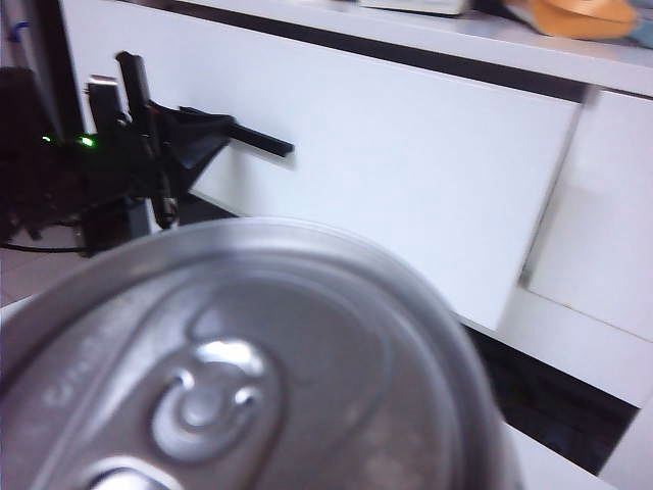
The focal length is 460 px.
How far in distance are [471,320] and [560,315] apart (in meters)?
0.089

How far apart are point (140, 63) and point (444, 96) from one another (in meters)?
0.258

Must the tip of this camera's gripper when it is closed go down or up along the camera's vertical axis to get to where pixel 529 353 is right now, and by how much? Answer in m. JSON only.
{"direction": "down", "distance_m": 0.075}

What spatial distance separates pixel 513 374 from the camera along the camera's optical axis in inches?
19.47

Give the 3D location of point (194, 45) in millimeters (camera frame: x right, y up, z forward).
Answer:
(-170, 244, 574)

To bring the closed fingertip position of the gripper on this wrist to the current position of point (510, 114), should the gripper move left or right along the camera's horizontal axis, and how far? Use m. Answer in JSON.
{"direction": "right", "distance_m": 0.159}

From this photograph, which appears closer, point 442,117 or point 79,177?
point 79,177

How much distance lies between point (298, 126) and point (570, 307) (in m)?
0.337

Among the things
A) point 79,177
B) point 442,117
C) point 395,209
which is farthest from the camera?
point 395,209

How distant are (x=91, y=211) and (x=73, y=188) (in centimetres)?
3.0

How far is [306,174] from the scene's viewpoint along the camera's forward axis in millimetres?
550

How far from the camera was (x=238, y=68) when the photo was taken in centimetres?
54.8

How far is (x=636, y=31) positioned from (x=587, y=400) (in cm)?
34.8

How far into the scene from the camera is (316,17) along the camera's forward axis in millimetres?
460

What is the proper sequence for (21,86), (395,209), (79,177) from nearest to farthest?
(21,86), (79,177), (395,209)

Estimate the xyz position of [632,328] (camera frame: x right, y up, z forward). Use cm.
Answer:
(25.9, -7.3, 40.3)

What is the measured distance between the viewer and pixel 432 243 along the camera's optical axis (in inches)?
19.17

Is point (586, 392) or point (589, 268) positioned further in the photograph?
point (586, 392)

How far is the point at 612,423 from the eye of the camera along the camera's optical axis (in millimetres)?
449

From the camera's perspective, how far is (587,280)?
0.409 metres

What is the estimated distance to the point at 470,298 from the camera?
48.6 centimetres

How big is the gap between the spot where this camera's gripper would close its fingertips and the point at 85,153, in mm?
348

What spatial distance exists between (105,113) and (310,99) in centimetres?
20.3

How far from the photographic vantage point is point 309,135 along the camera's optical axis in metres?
0.525

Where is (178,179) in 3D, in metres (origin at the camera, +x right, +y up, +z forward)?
(-0.142, 0.059, 0.428)

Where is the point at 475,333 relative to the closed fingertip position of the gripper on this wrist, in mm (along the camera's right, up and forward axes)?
(164, -60, 407)
